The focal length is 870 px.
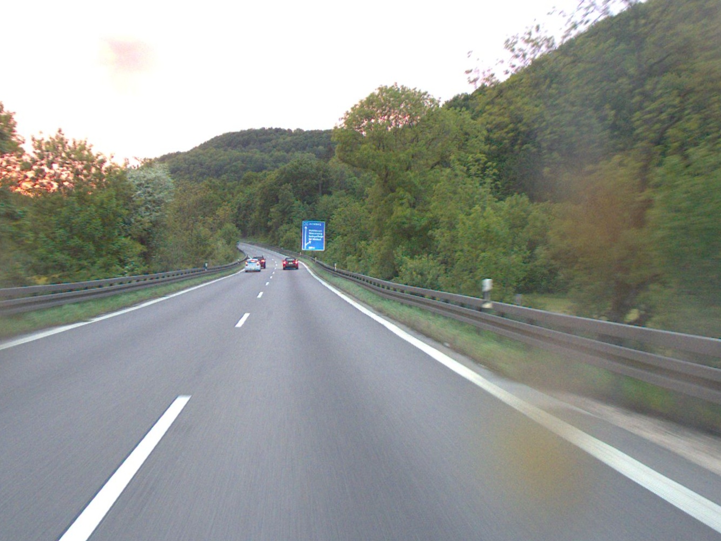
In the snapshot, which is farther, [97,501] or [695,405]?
[695,405]

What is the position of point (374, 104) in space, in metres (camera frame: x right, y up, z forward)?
(1.24, 14.34, 79.17)

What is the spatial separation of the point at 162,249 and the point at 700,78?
152ft

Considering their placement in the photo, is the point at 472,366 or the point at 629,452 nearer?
the point at 629,452

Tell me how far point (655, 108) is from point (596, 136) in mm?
3692

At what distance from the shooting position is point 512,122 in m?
41.6

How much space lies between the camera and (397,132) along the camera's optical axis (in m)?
80.1

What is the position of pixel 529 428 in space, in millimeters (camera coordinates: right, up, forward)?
(1666, -1481, 8745)

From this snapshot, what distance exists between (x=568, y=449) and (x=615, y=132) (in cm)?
3261

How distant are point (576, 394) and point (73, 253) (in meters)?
44.4

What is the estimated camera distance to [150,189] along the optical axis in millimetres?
58108

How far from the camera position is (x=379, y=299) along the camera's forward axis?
3431cm

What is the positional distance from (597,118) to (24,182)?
33.8 metres

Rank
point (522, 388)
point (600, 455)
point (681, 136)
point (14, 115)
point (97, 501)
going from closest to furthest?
1. point (97, 501)
2. point (600, 455)
3. point (522, 388)
4. point (681, 136)
5. point (14, 115)

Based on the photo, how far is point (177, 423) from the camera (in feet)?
28.0

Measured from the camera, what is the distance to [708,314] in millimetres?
22255

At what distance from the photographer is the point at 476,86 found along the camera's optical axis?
135 ft

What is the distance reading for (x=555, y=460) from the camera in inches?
285

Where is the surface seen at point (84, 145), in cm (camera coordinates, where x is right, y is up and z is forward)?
(-1767, 761, 5505)

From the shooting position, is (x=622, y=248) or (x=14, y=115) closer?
(x=622, y=248)

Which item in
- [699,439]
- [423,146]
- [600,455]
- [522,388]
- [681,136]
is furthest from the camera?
[423,146]

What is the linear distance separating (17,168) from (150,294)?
20.3m

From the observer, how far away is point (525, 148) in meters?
38.8
